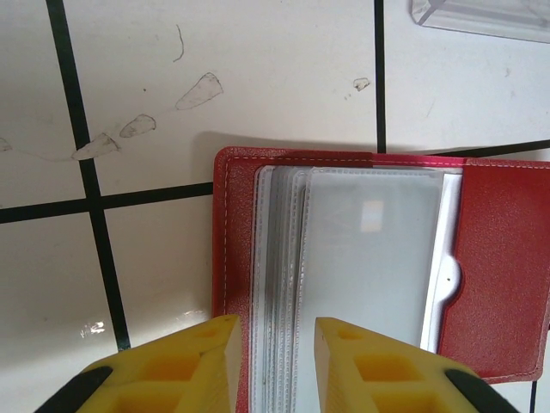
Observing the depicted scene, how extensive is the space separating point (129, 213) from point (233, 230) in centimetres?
3.2

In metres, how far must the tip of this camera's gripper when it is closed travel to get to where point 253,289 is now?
0.022

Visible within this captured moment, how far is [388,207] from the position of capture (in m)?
0.120

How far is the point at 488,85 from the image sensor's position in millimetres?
140

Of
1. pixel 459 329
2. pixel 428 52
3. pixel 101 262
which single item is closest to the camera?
pixel 101 262

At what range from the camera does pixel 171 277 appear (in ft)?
0.362

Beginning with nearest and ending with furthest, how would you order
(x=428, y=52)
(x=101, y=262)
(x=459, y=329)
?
(x=101, y=262)
(x=428, y=52)
(x=459, y=329)

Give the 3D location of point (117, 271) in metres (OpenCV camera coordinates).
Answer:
(-0.048, 0.019, 0.104)

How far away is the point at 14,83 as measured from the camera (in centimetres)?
8.8

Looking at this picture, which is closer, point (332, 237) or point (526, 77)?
point (332, 237)

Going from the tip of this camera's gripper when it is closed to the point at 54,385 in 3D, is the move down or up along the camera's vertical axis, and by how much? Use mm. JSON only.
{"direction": "down", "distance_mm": 20}

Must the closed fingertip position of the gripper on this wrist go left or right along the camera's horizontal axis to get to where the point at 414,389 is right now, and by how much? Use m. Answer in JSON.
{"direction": "right", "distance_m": 0.023}

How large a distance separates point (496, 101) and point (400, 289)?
9.0 centimetres

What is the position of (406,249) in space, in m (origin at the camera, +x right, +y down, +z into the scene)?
(0.050, 0.016, 0.127)

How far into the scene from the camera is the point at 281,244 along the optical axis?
0.112 meters

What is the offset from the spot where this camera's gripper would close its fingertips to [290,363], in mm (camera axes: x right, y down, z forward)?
(5, 22, 30)

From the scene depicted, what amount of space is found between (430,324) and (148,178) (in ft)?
0.423

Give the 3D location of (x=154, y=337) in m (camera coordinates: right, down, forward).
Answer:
(-0.039, 0.043, 0.112)

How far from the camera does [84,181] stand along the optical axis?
0.097 m

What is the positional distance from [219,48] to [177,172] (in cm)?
4.0

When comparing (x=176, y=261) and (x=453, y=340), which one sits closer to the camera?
(x=176, y=261)

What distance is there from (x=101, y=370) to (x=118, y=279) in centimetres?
4.6

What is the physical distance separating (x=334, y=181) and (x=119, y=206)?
2.64 inches

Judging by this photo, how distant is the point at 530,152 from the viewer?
0.156 metres

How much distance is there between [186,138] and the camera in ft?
0.342

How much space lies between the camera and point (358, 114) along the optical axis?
122 millimetres

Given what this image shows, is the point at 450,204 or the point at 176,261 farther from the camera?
the point at 450,204
